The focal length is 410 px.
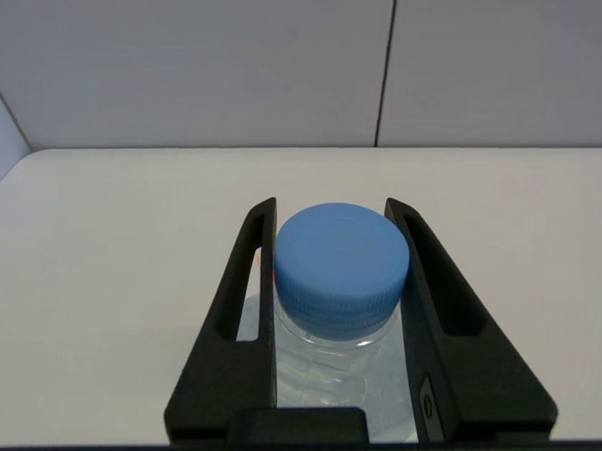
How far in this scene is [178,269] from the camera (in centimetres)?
34.8

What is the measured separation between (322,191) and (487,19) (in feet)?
0.73

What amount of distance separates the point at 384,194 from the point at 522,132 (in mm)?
188

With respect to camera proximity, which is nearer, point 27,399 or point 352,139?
point 27,399

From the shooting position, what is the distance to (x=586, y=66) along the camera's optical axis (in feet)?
1.32

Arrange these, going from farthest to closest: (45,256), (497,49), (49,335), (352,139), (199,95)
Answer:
(352,139), (199,95), (497,49), (45,256), (49,335)

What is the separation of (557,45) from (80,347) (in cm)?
49.5

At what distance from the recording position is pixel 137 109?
1.471 feet

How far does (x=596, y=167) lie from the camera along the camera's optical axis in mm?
445

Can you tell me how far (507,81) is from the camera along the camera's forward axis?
1.362 feet

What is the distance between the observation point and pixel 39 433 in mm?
252

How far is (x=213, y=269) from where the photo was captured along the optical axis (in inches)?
13.73

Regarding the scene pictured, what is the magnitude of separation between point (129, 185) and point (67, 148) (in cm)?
12.0

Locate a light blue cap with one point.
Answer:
(342,266)

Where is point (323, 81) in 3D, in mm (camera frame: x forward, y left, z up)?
(420, -23, 149)

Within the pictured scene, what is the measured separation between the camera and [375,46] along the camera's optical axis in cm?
39.1

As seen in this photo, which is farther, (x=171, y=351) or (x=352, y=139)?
(x=352, y=139)

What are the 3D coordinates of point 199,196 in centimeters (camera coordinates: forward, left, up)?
(41.9, 10.4, 2.9)
